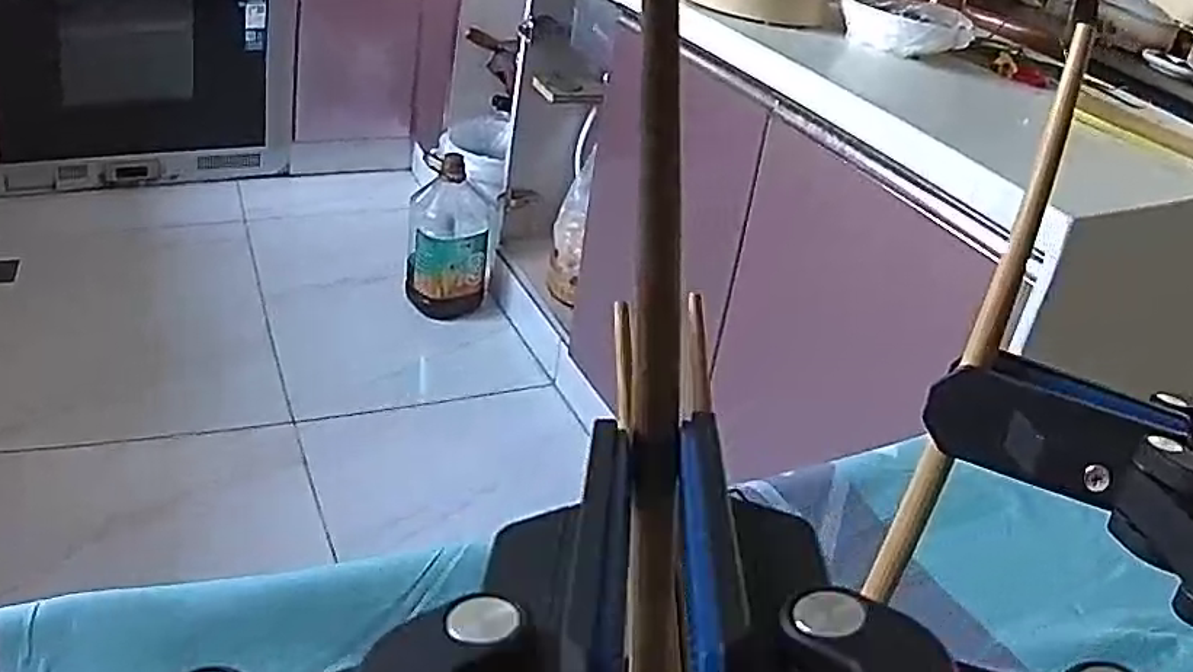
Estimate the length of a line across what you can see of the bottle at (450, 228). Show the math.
Real size: about 34.6 cm
Edge pixels: (445, 317), (455, 153)
Size in the image = sqrt((455 - 445)^2 + (317 - 153)^2) = 164 px
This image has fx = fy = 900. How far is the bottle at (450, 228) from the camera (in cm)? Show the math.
Depth = focal length * real size / size in the image = 900 * 34.6 / 164 = 189.9 cm
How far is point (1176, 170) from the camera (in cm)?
87.0
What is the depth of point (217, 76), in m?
2.082
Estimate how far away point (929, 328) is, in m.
0.827
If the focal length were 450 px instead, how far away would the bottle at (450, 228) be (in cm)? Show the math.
Depth = focal length * real size / size in the image = 450 * 34.6 / 164 = 94.9 cm
